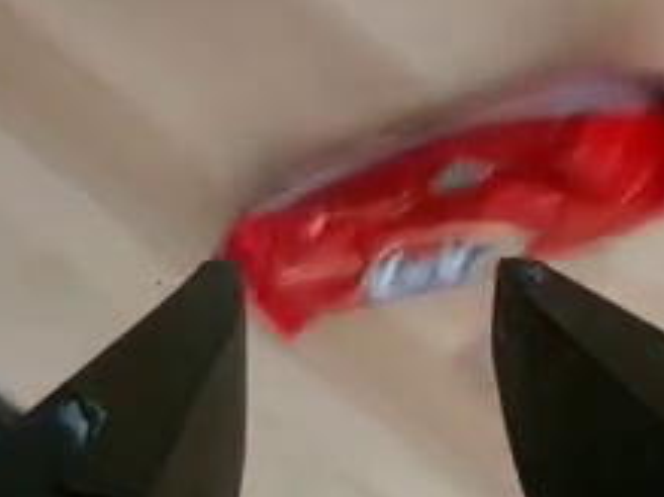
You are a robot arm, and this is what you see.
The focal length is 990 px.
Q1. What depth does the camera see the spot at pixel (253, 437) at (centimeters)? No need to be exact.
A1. It's about 24 cm away.

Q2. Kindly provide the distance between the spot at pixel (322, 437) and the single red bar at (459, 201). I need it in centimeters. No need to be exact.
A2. Close to 9 cm.

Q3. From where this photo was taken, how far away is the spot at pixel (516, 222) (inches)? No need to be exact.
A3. The depth is 7 in.

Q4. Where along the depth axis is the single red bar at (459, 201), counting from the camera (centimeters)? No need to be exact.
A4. Roughly 17 cm.

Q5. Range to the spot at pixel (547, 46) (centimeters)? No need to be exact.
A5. That's 17 cm.

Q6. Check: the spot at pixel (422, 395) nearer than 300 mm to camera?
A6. Yes

